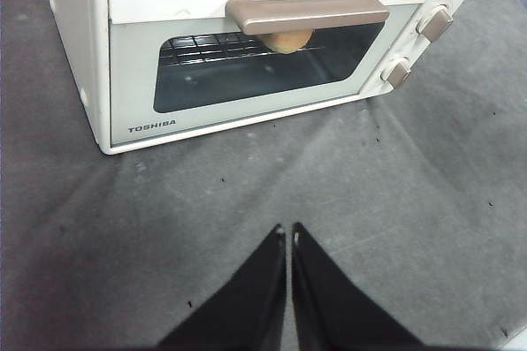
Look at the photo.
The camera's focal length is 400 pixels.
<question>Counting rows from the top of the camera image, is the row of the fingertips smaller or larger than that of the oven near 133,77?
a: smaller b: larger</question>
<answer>b</answer>
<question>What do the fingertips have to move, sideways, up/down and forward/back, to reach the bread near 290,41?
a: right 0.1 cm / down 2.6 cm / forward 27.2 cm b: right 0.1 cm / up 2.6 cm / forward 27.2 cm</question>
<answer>b</answer>
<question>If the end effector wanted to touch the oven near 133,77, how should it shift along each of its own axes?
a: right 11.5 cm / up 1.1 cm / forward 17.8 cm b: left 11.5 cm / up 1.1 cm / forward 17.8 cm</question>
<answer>b</answer>
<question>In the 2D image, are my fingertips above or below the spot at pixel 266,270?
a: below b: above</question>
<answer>b</answer>
